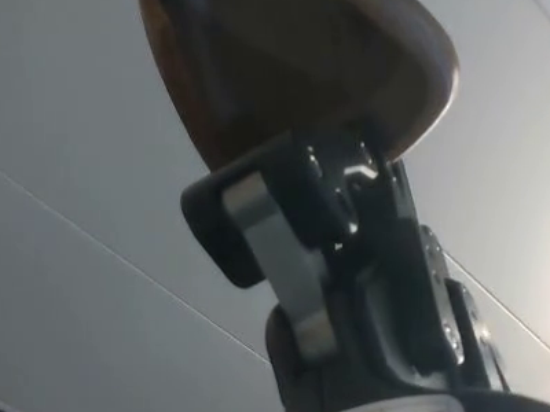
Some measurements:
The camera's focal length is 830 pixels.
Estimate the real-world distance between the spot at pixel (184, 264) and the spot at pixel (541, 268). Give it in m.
0.703 m
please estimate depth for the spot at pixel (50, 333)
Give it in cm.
156.2 cm
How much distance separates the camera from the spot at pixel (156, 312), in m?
1.583 m
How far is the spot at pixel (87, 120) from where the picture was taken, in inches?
52.9 in
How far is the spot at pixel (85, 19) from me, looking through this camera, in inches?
49.7 in
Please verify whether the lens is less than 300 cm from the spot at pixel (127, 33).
Yes
